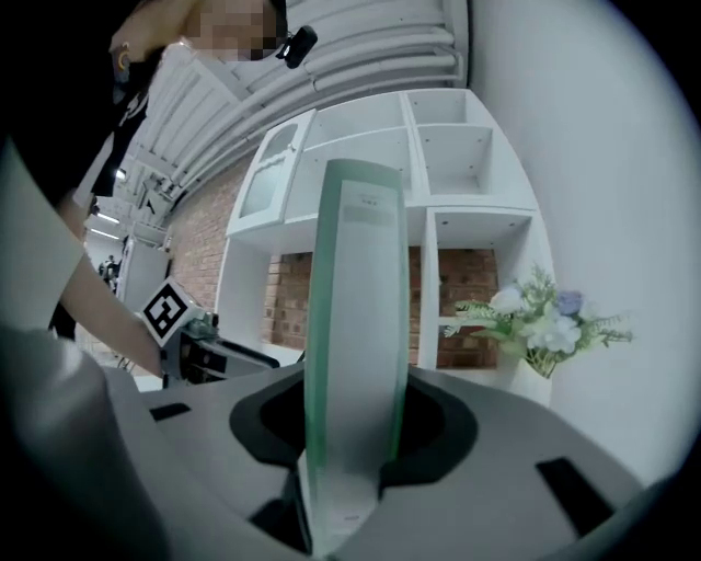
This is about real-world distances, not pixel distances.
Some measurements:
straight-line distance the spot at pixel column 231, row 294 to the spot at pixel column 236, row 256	15 centimeters
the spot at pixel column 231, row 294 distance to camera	57 centimeters
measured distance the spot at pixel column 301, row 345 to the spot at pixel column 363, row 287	73 centimeters
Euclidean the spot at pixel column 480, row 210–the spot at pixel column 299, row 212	54 centimeters
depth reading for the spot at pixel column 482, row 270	54 centimeters
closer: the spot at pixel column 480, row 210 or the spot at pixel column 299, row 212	the spot at pixel column 480, row 210
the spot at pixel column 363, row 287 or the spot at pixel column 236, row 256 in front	the spot at pixel column 363, row 287
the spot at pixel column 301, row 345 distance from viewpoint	71 centimeters
